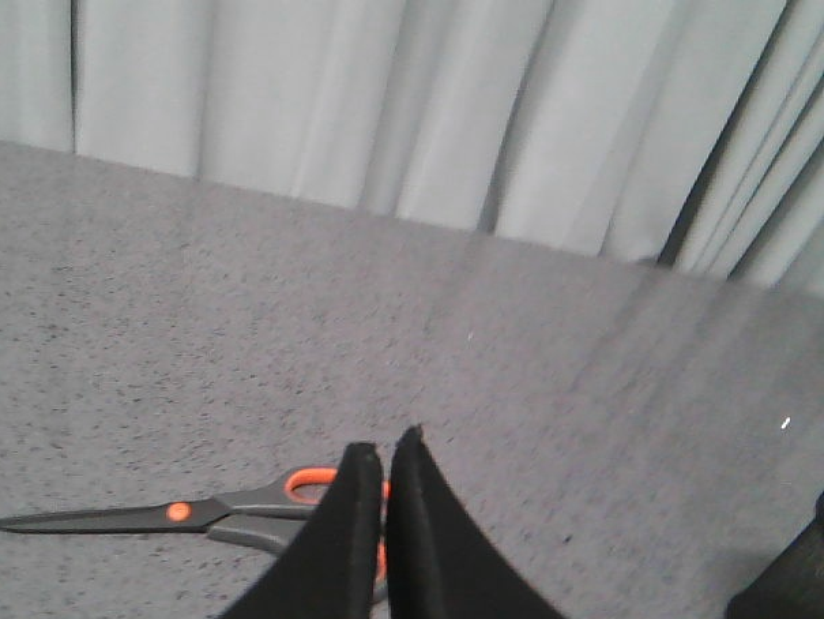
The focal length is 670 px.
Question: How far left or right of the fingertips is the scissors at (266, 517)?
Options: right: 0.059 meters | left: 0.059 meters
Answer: left: 0.059 meters

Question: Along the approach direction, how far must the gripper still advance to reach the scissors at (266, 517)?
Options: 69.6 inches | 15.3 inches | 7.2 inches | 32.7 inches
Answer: 7.2 inches

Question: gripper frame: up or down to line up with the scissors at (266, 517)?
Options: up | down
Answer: down

